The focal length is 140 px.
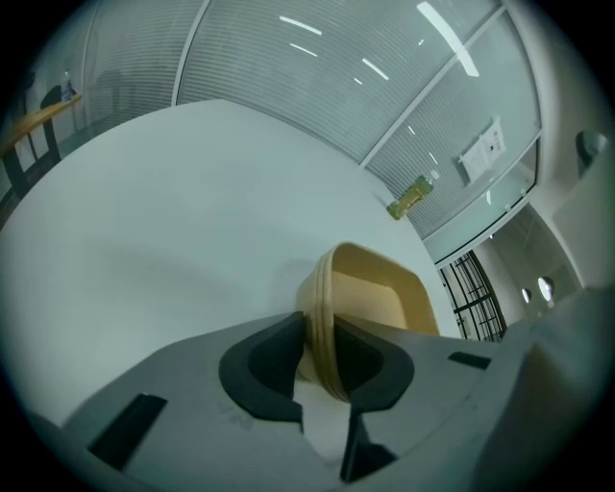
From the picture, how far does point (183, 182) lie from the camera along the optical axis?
0.475 feet

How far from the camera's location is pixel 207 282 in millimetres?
110

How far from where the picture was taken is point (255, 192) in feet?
0.65

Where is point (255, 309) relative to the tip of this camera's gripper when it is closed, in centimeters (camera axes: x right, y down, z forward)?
(-5.7, 0.5, 0.8)

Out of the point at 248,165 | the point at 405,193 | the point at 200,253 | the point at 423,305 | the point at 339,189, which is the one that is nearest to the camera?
the point at 200,253

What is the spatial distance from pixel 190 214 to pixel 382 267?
0.22 meters

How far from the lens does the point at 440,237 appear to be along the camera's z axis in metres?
1.29

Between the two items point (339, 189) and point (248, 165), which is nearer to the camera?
point (248, 165)

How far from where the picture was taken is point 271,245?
165 mm

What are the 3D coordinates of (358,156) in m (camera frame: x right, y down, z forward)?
(0.271, -0.488, 0.703)

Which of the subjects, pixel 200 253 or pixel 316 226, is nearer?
pixel 200 253

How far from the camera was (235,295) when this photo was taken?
11.7 cm

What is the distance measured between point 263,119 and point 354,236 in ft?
1.89

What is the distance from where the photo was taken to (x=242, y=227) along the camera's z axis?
0.16m

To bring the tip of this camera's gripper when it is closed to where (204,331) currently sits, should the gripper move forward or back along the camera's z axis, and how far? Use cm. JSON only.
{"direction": "back", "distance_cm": 2.2}

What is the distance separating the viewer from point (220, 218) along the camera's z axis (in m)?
0.15

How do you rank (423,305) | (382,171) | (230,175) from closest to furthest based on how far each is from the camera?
1. (423,305)
2. (230,175)
3. (382,171)

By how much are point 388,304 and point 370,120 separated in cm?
81.6

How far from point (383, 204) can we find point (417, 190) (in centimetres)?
13.9

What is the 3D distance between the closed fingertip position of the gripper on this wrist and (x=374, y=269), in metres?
0.08

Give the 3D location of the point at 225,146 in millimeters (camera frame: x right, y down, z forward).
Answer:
(-167, -194, 230)

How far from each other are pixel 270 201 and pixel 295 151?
0.876 feet

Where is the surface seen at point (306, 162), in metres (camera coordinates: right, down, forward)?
(-0.010, -0.219, 0.357)

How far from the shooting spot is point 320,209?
256mm

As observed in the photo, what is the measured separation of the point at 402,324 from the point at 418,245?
0.44 m

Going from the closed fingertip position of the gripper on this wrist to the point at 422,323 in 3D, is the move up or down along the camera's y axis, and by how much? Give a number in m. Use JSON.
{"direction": "down", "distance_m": 0.047}

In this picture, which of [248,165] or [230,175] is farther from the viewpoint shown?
[248,165]
